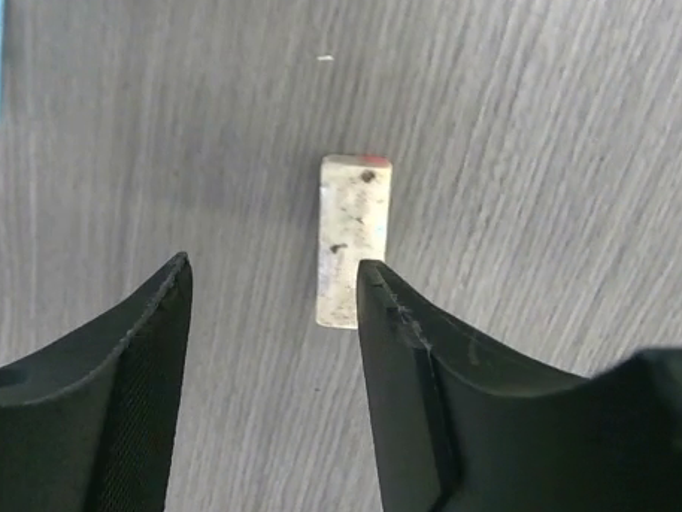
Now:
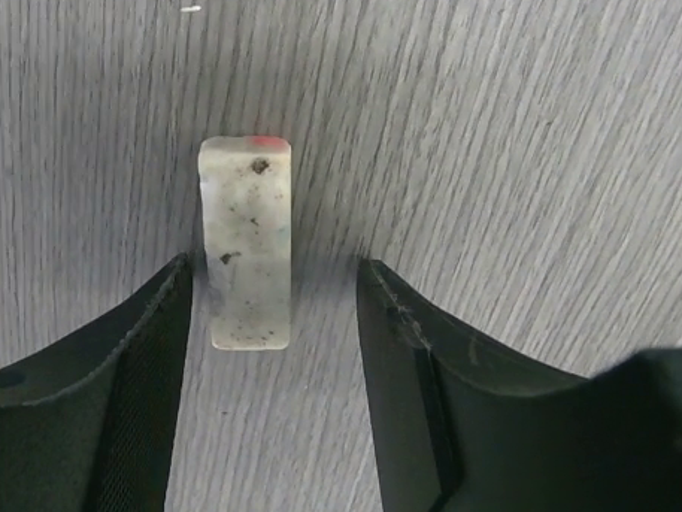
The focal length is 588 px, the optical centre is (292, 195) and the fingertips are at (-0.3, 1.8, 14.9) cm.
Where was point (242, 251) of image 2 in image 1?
[348, 244]
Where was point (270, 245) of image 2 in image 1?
[371, 240]
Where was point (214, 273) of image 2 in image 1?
[323, 261]
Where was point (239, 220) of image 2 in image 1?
[348, 218]
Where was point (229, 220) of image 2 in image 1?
[340, 217]
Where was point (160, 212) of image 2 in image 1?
[284, 212]
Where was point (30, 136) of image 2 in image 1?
[195, 145]
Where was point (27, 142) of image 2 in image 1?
[192, 149]
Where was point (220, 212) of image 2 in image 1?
[333, 211]
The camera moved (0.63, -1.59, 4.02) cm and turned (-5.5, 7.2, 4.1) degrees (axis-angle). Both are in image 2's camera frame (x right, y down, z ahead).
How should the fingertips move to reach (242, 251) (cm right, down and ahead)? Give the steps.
In image 1: (348, 244)
Lens distortion: small
Corrected for the turn = (348, 244) rotated by (5.5, -7.2, -4.1) degrees = (275, 186)
Disparity in y = 186 - 251 = -65 px
Pixels from centre = 186 - 195 = -9 px
Depth = (focal length · move down - pixels from centre · move ahead) / disparity = (588 · (-1.59) - (-9) · 4.02) / (-65) = (-934.92 - (-36.18)) / (-65) = -898.74 / (-65) = 13.8 cm
Right of the camera = (x - centre x) · depth / focal length = (242 - 292) · 13.8 / 588 = -1.2 cm
Down from the camera = (y - centre y) · depth / focal length = (251 - 195) · 13.8 / 588 = 1.3 cm
From the fingertips = (right, down, depth) - fingertips = (-1.2, 1.3, 13.8) - (-0.3, 1.8, 14.9) = (-0.9, -0.5, -1.1) cm
Between the fingers? maybe
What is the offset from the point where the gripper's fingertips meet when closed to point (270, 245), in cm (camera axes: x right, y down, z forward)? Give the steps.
In image 1: (371, 240)
Lens distortion: small
Corrected for the turn = (371, 240) rotated by (5.5, -7.2, -4.1) degrees = (298, 180)
Disparity in y = 180 - 245 = -65 px
Pixels from centre = 180 - 195 = -15 px
Depth = (focal length · move down - pixels from centre · move ahead) / disparity = (588 · (-1.59) - (-15) · 4.02) / (-65) = (-934.92 - (-60.3)) / (-65) = -874.62 / (-65) = 13.5 cm
Right of the camera = (x - centre x) · depth / focal length = (270 - 292) · 13.5 / 588 = -0.5 cm
Down from the camera = (y - centre y) · depth / focal length = (245 - 195) · 13.5 / 588 = 1.1 cm
From the fingertips = (right, down, depth) - fingertips = (-0.5, 1.1, 13.5) - (-0.3, 1.8, 14.9) = (-0.2, -0.7, -1.4) cm
Between the fingers? maybe
